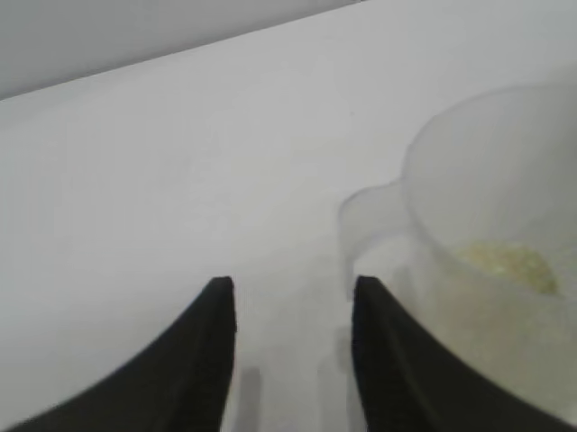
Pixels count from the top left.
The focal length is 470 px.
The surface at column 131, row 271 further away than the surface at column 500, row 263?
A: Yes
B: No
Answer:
A
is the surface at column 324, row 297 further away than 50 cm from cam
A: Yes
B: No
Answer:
B
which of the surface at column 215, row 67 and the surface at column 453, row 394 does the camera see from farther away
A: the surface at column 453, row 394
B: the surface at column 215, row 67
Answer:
B
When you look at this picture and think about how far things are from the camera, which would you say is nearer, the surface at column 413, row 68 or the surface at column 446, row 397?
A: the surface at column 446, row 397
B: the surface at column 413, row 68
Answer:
A
